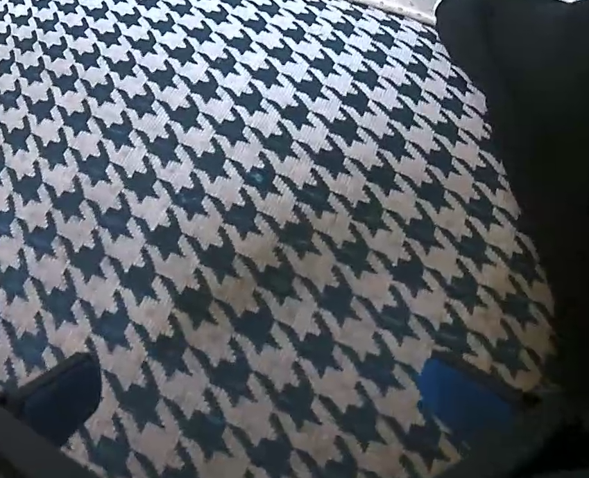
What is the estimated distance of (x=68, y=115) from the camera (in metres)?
0.235

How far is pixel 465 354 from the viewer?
0.189 m

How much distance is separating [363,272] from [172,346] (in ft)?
0.260

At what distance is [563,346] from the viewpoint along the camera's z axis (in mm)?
191

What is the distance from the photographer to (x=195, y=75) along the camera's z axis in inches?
10.08

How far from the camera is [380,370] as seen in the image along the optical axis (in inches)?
7.21

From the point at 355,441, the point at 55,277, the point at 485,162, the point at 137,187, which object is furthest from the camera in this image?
the point at 485,162

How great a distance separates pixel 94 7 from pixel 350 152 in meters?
0.194

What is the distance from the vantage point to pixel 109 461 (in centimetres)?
15.2

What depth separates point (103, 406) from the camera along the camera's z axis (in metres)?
0.162

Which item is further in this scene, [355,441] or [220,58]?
[220,58]

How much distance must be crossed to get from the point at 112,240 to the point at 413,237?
0.125m

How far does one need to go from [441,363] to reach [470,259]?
101 millimetres

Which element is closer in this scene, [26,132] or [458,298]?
[458,298]

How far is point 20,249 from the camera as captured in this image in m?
0.193

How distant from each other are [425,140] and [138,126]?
0.457 feet

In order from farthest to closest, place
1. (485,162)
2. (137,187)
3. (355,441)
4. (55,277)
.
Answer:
(485,162) > (137,187) > (55,277) > (355,441)

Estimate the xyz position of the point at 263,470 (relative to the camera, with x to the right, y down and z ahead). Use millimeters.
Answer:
(-10, 76, 159)

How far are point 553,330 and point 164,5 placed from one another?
28.2cm

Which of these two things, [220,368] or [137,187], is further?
[137,187]

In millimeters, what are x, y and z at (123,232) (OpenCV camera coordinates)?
(-69, -3, 203)

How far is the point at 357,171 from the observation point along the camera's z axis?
0.758 ft

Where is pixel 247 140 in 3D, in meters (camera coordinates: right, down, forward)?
(-0.022, -0.045, 0.235)
